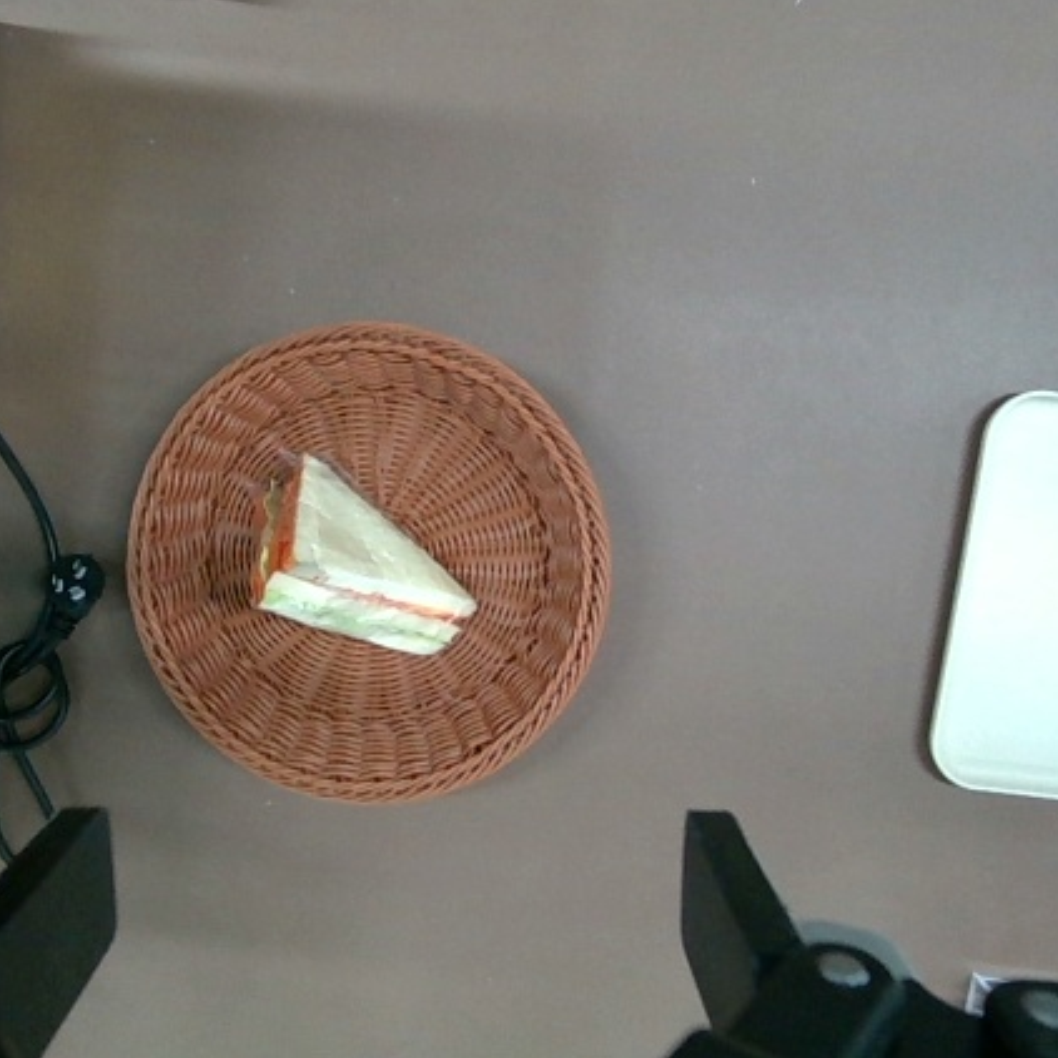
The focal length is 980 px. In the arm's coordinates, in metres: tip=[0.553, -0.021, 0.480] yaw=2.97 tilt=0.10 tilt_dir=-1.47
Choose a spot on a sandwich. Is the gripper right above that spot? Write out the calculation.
Sandwich: at (339, 572)
Spot straight below the gripper: (474, 543)
Offset right in the image ≈ -0.070 m
Offset up in the image ≈ -0.005 m
Image right, in the arm's axes = (cos(yaw), sin(yaw)) = (cos(2.97), sin(2.97)) = (-0.985, 0.171)
Image up, in the arm's axes = (-sin(yaw), cos(yaw)) = (-0.171, -0.985)
Move = offset right × image right + offset up × image up = -0.070 × (-0.985, 0.171) + (-0.005) × (-0.171, -0.985) = (0.070, -0.007) m
Target = tip + move = (0.553, -0.021) + (0.070, -0.007) = (0.623, -0.028) m
Length of the move = √(0.070² + (-0.007)²) = 0.070 m
Lined up (within 0.02 m)? 0.070 ≥ 0.02, so no
